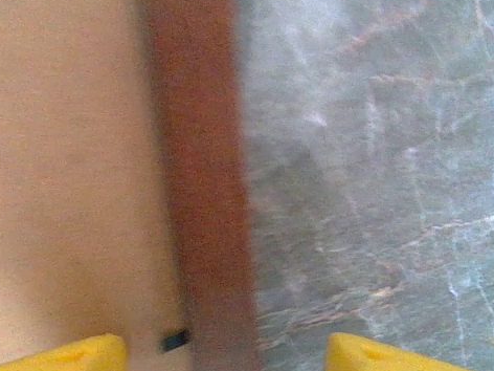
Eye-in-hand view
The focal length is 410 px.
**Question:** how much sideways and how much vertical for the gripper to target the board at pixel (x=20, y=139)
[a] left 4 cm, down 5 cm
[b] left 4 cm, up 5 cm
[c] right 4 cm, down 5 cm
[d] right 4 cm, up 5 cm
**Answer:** [b] left 4 cm, up 5 cm

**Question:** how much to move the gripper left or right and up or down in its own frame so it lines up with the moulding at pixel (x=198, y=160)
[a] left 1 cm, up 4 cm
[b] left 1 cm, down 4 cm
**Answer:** [a] left 1 cm, up 4 cm

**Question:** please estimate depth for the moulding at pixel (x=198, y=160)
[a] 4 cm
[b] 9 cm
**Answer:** [b] 9 cm

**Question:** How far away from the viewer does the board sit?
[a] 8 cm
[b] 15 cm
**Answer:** [a] 8 cm

